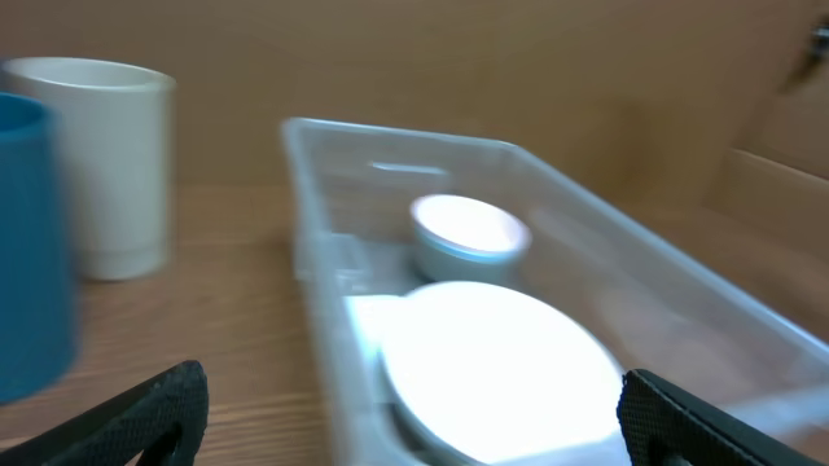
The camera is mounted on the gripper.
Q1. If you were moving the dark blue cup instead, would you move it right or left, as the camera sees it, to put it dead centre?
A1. Right

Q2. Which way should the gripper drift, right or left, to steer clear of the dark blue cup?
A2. Right

